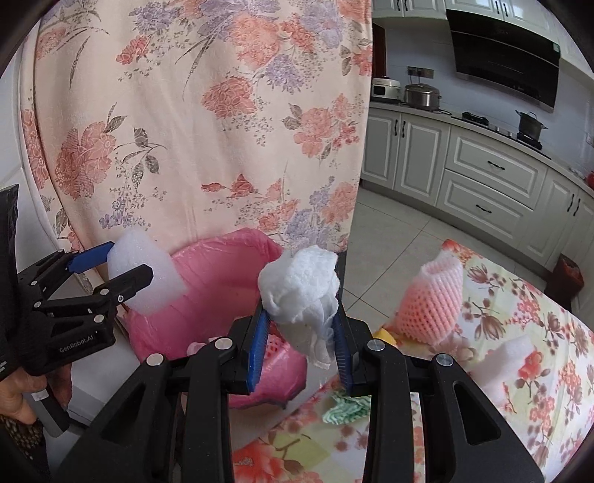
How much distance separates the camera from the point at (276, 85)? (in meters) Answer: roughly 0.325 m
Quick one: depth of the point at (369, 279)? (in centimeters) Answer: roughly 115.0 cm
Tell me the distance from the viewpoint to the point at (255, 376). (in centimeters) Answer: roughly 7.0 cm
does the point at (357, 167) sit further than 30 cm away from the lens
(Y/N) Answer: Y
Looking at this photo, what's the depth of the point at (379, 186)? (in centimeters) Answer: roughly 181.3 cm
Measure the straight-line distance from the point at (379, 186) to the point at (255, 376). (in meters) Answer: roughly 1.960 m
